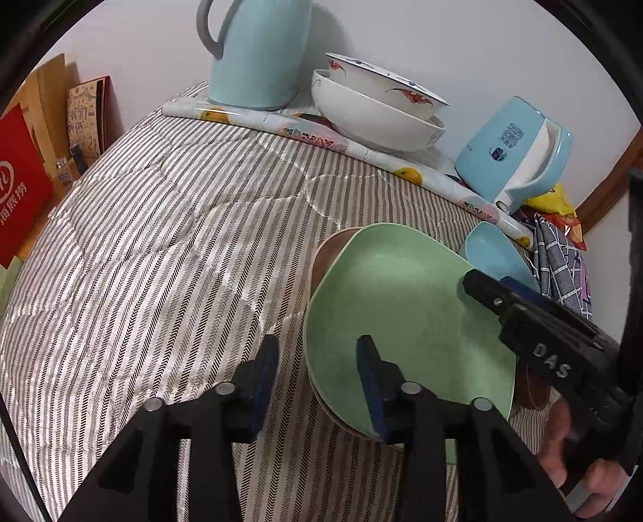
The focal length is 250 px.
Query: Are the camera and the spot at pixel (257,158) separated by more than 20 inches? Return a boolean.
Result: False
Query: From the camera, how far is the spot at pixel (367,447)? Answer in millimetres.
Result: 128
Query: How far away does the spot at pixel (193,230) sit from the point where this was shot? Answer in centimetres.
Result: 16.8
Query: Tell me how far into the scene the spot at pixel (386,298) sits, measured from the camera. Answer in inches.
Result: 6.1
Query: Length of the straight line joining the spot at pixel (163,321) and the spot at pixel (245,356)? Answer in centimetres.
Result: 5.8
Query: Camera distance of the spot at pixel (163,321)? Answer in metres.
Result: 0.132
